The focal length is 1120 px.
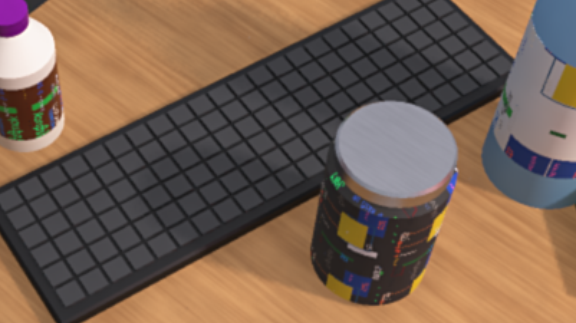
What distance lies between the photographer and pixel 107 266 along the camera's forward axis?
793 mm

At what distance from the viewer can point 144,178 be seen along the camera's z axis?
840mm

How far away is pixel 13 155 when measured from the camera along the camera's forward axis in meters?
0.86

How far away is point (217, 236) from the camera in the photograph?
819 millimetres

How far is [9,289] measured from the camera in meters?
0.79

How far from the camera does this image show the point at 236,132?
0.87m

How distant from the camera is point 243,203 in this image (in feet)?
2.74

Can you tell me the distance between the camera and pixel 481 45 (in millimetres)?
946
